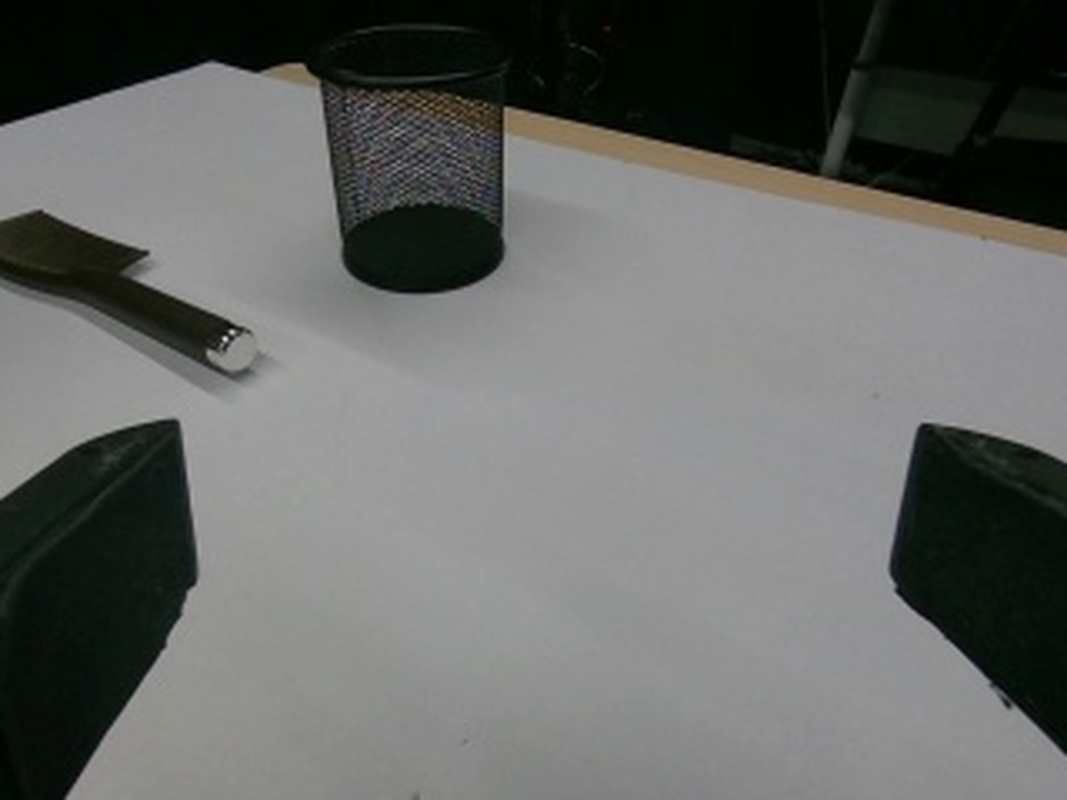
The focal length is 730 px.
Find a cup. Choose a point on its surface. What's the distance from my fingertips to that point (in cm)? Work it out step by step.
Where the fingertips would meet: pixel (532, 454), depth ≈ 11.2 cm
Cup: pixel (421, 111), depth ≈ 29.0 cm
Forward = object depth − fingertip depth = 29.0 − 11.2 = 17.8 cm
Right of the fingertips ≈ -3.0 cm
Down from the fingertips ≈ -12.4 cm
Straight-line distance = √(forward² + right² + down²) = √(17.8² + (-3.0)² + (-12.4)²) = 21.9 cm
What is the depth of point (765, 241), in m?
0.376
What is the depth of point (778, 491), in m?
0.246
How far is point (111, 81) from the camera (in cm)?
130.2
